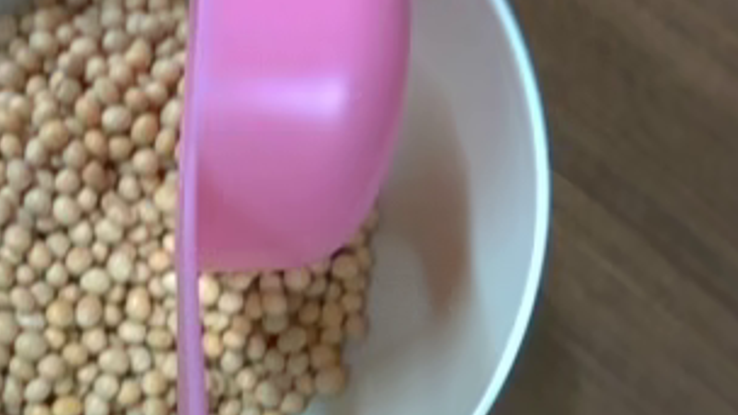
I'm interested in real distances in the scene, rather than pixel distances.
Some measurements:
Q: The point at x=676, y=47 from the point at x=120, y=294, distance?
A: 204 millimeters
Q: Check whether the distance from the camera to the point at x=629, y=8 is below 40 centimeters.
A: yes
